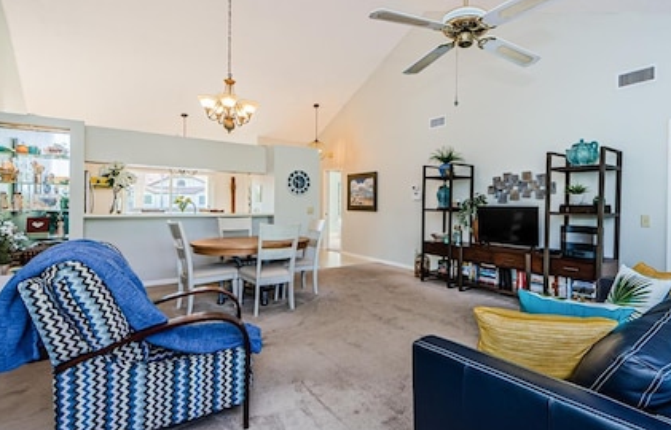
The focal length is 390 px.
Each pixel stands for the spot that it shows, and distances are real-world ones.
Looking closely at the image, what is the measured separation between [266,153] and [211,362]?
17.1 feet

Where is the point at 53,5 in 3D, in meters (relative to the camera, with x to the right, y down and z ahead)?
(-3.29, -2.53, 5.33)

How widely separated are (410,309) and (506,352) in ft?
9.68

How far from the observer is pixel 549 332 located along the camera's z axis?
1228 mm

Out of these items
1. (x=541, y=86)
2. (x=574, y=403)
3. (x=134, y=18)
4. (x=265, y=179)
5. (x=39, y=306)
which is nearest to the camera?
(x=574, y=403)

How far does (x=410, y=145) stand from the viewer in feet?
22.1

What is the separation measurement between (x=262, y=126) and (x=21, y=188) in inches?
190

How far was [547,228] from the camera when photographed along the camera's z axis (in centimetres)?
390

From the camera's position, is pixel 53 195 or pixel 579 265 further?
pixel 53 195

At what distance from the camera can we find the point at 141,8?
547 centimetres

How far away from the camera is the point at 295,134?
958 cm

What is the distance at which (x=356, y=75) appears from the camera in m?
7.64

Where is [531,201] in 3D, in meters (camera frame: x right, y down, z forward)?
(2.59, -0.18, 4.71)

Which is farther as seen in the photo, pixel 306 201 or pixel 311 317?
pixel 306 201

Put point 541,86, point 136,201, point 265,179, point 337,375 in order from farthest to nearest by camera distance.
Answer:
1. point 136,201
2. point 265,179
3. point 541,86
4. point 337,375

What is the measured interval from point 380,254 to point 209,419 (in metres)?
5.47

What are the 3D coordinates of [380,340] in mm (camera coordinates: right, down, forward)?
(417, 1065, 3309)

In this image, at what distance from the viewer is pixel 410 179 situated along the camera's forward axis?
6728mm

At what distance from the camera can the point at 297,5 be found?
223 inches

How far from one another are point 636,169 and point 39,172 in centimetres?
645

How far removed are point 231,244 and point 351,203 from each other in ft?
14.2

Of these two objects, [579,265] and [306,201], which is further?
[306,201]

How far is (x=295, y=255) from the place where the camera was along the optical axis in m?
4.53
